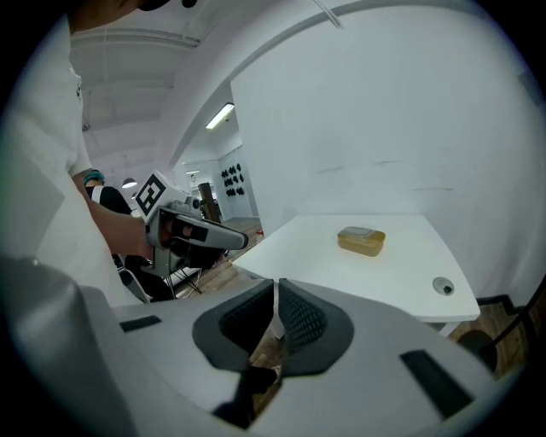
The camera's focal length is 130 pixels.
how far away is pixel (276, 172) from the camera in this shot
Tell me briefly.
Close to 94.7 centimetres.
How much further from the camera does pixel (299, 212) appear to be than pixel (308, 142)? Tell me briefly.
Looks like 22.2 centimetres.
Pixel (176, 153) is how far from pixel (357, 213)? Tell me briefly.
~312.5 centimetres
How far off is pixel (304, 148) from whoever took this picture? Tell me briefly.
75.6 centimetres or so.
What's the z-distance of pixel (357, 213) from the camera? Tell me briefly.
Depth: 70.1 centimetres.
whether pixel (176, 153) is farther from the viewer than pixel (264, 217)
Yep
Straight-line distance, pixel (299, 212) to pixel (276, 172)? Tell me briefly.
34.7 centimetres
